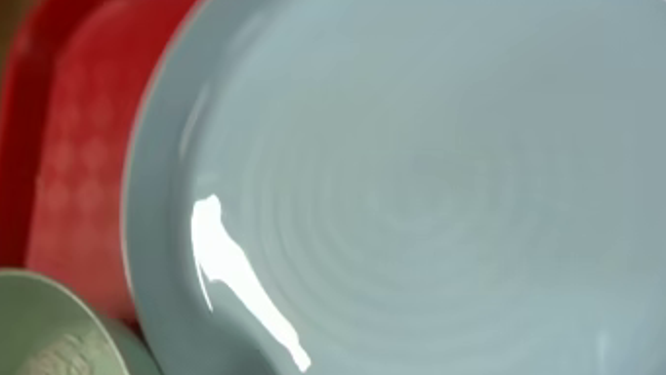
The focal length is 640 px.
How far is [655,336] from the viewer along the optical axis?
0.17 meters

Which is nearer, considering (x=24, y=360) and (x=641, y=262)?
(x=641, y=262)

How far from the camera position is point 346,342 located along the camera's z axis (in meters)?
0.19

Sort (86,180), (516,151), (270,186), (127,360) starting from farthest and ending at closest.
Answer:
1. (86,180)
2. (270,186)
3. (516,151)
4. (127,360)

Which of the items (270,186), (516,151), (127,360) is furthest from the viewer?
(270,186)

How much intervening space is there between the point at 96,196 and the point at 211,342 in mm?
82

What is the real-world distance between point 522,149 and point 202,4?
0.371 ft

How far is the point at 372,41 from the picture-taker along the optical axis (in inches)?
8.40

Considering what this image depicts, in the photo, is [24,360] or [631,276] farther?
[24,360]

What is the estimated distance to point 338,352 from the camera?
0.621 feet

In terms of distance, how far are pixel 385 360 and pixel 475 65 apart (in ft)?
0.30

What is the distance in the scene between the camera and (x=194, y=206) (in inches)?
8.55

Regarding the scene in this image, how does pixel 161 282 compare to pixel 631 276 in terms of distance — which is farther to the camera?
pixel 161 282

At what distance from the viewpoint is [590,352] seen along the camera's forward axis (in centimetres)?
16.9

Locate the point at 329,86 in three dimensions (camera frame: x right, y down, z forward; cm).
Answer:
(-0.2, -3.3, 21.4)

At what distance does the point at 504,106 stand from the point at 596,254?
0.05 m

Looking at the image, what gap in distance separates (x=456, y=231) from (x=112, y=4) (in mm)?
172

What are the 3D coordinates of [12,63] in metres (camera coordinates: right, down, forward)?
(-0.136, -0.054, 0.255)

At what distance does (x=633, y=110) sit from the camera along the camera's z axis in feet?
0.60

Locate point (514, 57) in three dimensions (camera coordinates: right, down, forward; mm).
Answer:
(51, -37, 197)

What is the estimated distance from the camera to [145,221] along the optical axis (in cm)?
20.8

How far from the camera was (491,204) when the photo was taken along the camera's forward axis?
0.19m

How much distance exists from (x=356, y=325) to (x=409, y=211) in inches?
1.46
